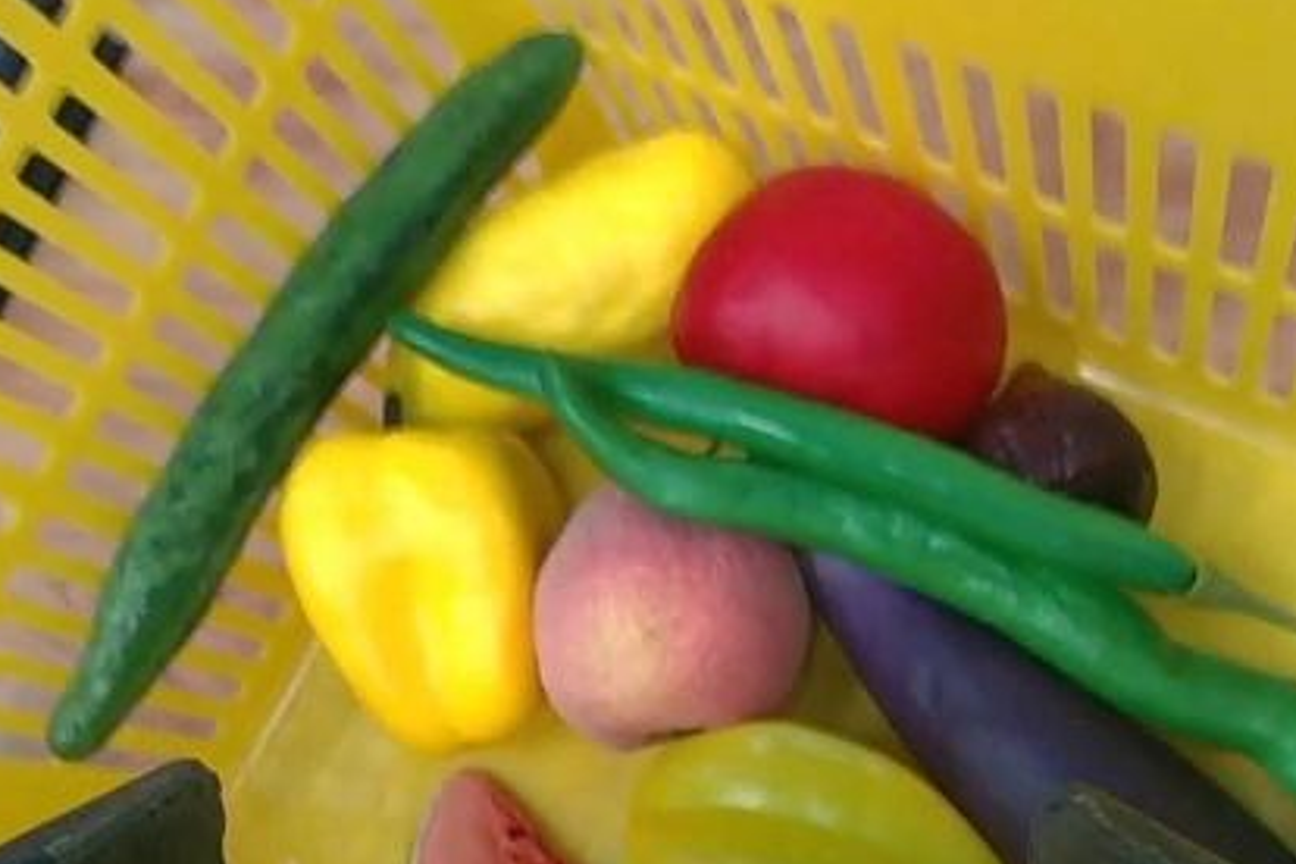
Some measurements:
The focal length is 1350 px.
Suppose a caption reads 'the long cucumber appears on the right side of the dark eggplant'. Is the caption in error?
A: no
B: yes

B

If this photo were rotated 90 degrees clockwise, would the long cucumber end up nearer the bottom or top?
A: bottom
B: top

B

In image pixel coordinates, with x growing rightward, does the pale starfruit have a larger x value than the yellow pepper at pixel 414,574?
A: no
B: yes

B

